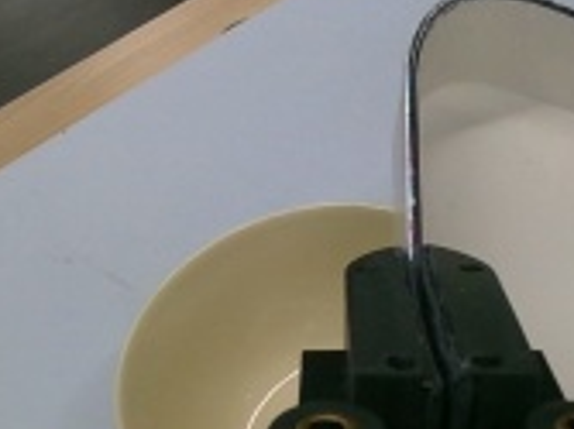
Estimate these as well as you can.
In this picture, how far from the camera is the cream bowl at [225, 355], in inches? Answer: Approx. 10.5 inches.
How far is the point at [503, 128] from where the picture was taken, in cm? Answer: Approx. 20.0 centimeters.
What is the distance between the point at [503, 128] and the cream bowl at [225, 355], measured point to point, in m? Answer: Approx. 0.128 meters.
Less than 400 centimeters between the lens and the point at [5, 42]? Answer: Yes.
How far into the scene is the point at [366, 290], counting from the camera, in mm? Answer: Approx. 97 millimeters.
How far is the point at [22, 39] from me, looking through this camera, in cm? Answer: Approx. 181.9 centimeters.
